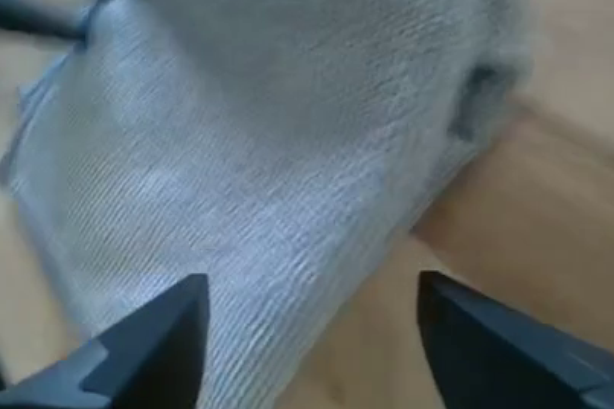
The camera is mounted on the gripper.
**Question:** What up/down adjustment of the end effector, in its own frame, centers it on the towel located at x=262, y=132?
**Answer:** up 2.7 cm

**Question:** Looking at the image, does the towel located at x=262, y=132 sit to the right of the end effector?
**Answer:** no

